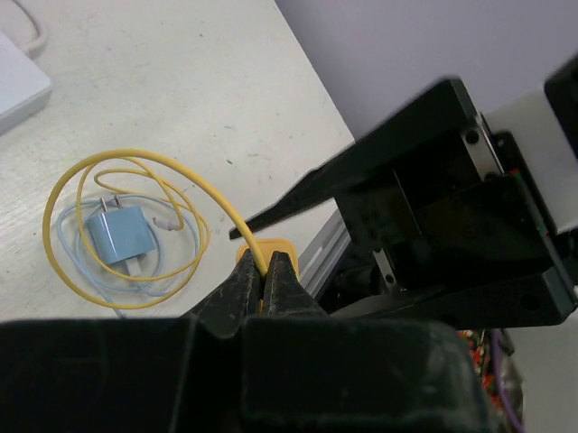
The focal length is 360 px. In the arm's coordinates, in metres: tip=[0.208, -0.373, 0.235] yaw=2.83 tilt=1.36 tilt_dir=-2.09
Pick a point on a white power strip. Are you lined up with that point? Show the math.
White power strip: at (24, 86)
Going straight down, the gripper lands at: (105, 309)
Offset right in the image ≈ -0.097 m
Offset up in the image ≈ 0.154 m
Image right, in the arm's axes = (cos(yaw), sin(yaw)) = (cos(2.83), sin(2.83)) = (-0.952, 0.307)
Image up, in the arm's axes = (-sin(yaw), cos(yaw)) = (-0.307, -0.952)
Move = offset right × image right + offset up × image up = -0.097 × (-0.952, 0.307) + 0.154 × (-0.307, -0.952) = (0.045, -0.176) m
Target = tip + move = (0.208, -0.373) + (0.045, -0.176) = (0.253, -0.549) m
Distance to move = √(0.045² + (-0.176)²) = 0.182 m
Lined up (within 0.02 m)? 0.182 ≥ 0.02, so no
